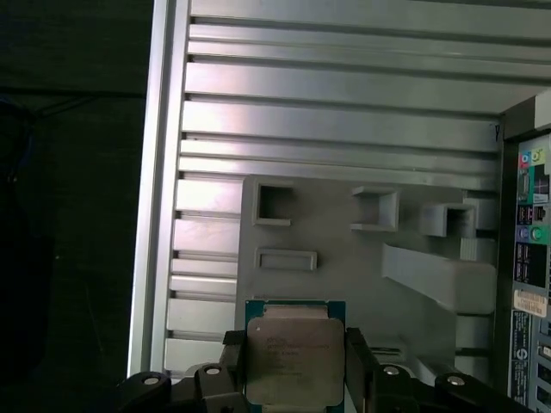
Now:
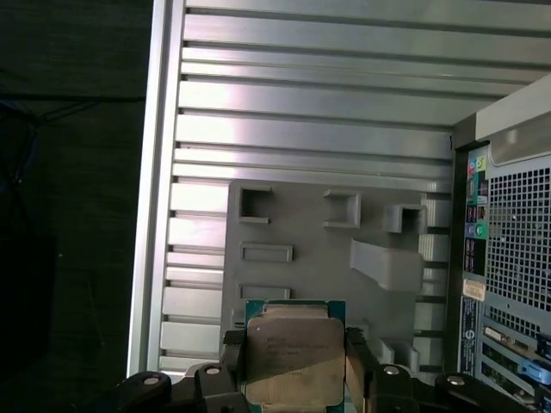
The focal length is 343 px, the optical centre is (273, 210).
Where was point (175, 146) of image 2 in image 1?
[181, 137]
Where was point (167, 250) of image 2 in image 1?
[172, 256]
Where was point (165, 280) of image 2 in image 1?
[170, 291]
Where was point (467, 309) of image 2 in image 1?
[519, 324]
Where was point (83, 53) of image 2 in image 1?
[80, 47]
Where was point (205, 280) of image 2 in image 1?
[215, 291]
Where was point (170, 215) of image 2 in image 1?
[175, 216]
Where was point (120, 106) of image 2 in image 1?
[120, 101]
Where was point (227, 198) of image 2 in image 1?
[241, 196]
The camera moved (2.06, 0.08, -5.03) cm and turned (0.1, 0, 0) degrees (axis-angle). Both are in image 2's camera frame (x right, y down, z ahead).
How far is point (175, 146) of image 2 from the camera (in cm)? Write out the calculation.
Match in image 1: (181, 137)
Lens distortion: small
Corrected for the turn = (181, 137) rotated by (-0.1, 0, 0) degrees = (181, 138)
Shift in y = 138 - 146 = -8 px, too small to triangulate
Depth: about 39.7 cm
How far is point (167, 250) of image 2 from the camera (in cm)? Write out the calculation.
Match in image 1: (172, 256)
Lens distortion: small
Corrected for the turn = (172, 256) rotated by (-0.1, 0, 0) degrees = (172, 257)
Shift in y = 257 - 250 = 7 px, too small to triangulate
Depth: about 39.4 cm
